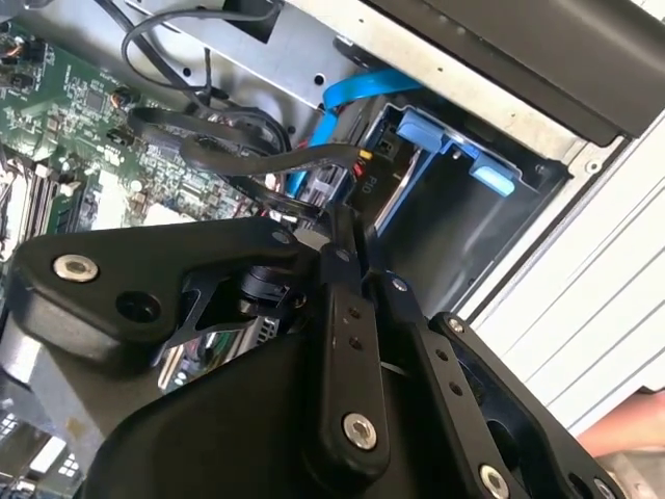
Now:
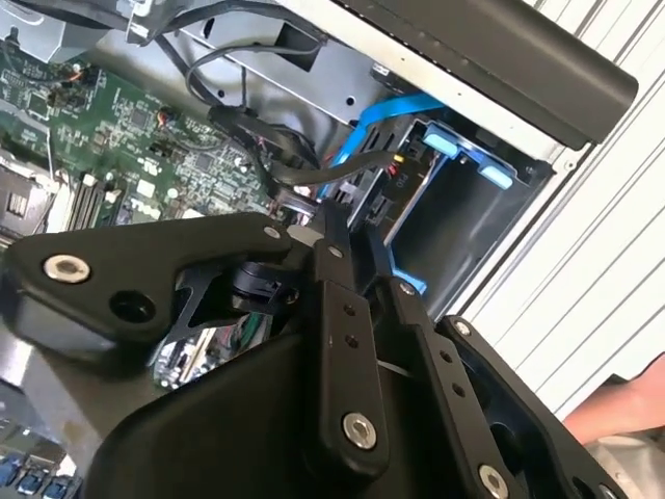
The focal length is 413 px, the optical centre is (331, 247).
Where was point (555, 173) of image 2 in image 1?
[572, 176]
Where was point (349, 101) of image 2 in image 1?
[318, 79]
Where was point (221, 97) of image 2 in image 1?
[187, 76]
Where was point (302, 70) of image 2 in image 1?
[259, 41]
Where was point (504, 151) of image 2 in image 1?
[504, 146]
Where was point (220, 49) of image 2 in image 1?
[158, 15]
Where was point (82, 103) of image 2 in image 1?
[30, 83]
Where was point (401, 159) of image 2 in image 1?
[369, 156]
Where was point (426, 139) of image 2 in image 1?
[401, 131]
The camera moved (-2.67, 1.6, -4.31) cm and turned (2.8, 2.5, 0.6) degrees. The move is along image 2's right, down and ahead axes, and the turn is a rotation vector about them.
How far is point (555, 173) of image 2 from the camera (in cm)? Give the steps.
In image 1: (572, 176)
Lens distortion: small
Without the rotation = (572, 176) rotated by (-2.8, -2.5, -0.6) degrees = (546, 196)
Disparity in y = 196 - 173 = 23 px
Pixels from centre = 196 - 247 = -51 px
Depth = (focal length * move down - pixels from centre * move ahead) / disparity = (413 * 1.6 - (-51) * (-4.31)) / 23 = (660.8 - 219.81) / 23 = 440.99 / 23 = 19.2 cm
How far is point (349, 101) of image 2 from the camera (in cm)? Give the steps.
In image 1: (318, 79)
Lens distortion: small
Without the rotation = (318, 79) rotated by (-2.8, -2.5, -0.6) degrees = (299, 102)
Disparity in x = 299 - 349 = -50 px
Pixels from centre = 299 - 331 = -32 px
Depth = (focal length * move right - pixels from centre * move ahead) / disparity = (413 * (-2.67) - (-32) * (-4.31)) / (-50) = (-1102.71 - 137.92) / (-50) = -1240.63 / (-50) = 24.8 cm
